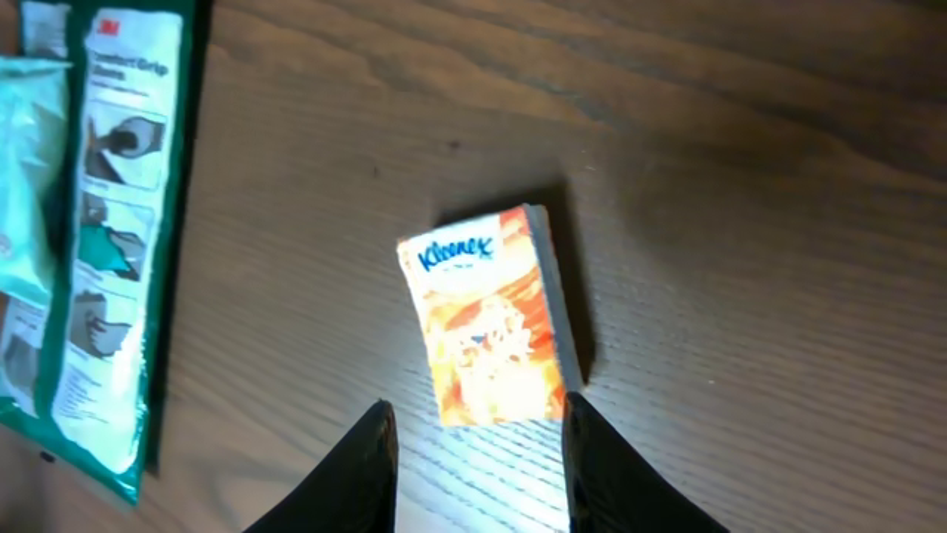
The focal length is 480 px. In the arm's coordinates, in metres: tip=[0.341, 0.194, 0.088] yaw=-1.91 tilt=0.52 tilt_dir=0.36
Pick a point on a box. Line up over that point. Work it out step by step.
Box: at (489, 317)
Going straight down, the gripper lands at: (542, 362)
Error right in the image ≈ -0.019 m
Error up in the image ≈ 0.015 m
Image right, in the arm's axes = (cos(yaw), sin(yaw)) = (cos(-1.91), sin(-1.91)) = (-0.333, -0.943)
Image up, in the arm's axes = (-sin(yaw), cos(yaw)) = (0.943, -0.333)
Move = error right × image right + error up × image up = -0.019 × (-0.333, -0.943) + 0.015 × (0.943, -0.333) = (0.020, 0.013) m
New position = tip + move = (0.341, 0.194) + (0.020, 0.013) = (0.361, 0.207) m
Distance to move = √(0.020² + 0.013²) = 0.024 m
Lined up before the move (within 0.02 m)? 0.024 ≥ 0.02, so no
